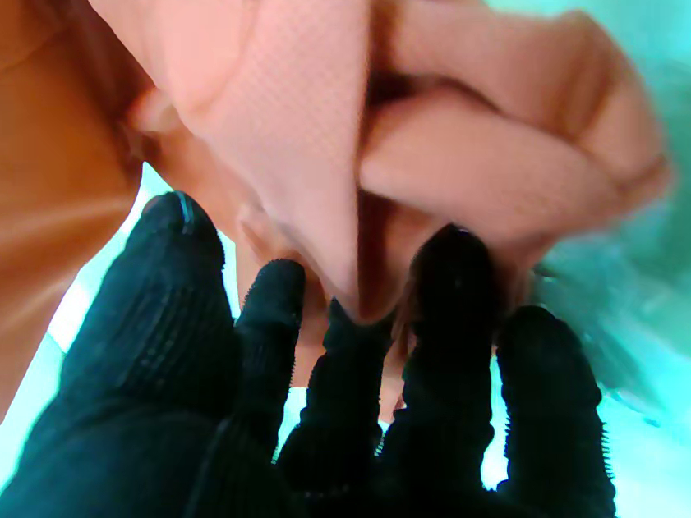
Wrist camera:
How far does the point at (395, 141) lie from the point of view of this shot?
7.8 cm.
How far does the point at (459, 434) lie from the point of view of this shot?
10.3 cm.
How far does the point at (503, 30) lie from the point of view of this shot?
7.0 cm.
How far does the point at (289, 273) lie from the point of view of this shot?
13.2 cm.
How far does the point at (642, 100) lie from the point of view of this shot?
7.5 cm.
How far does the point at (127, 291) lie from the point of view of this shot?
6.5 cm.
